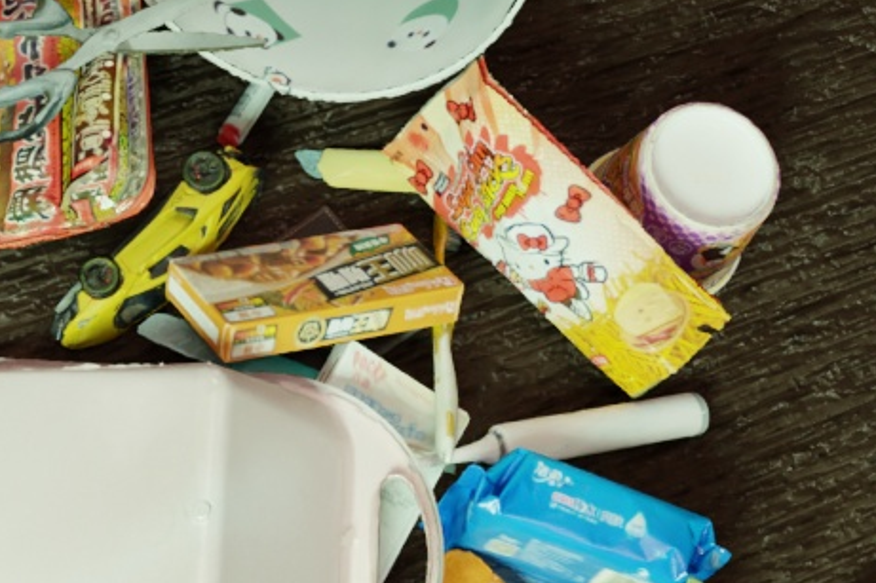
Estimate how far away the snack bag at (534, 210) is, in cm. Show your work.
Edges: (425, 105), (685, 365)
True size ~ 21.2 cm
Apparent size = sqrt((685 - 425)**2 + (365 - 105)**2) = 368 px
Focal length ~ 1740 px
Distance from the camera = focal length * true size / apparent size = 1740 * 21.2 / 368 = 100.2 cm
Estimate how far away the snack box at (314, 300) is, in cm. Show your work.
Edges: (181, 313), (450, 268)
True size ~ 15.3 cm
Apparent size = sqrt((450 - 181)**2 + (313 - 268)**2) = 273 px
Distance from the camera = focal length * true size / apparent size = 1740 * 15.3 / 273 = 97.5 cm
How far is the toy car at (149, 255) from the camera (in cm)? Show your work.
Edges: (242, 161), (63, 347)
True size ~ 14.8 cm
Apparent size = sqrt((242 - 63)**2 + (347 - 161)**2) = 258 px
Distance from the camera = focal length * true size / apparent size = 1740 * 14.8 / 258 = 99.8 cm
